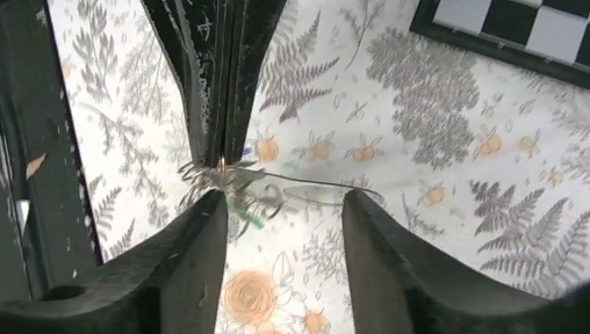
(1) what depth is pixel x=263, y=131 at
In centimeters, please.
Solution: approx. 40.9 cm
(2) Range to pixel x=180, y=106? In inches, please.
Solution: approx. 16.5 in
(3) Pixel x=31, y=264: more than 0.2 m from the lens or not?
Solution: yes
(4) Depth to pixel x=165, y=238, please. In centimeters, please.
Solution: approx. 10.3 cm
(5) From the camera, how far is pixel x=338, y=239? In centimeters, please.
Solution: approx. 39.3 cm
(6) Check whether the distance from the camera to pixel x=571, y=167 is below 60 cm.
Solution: yes
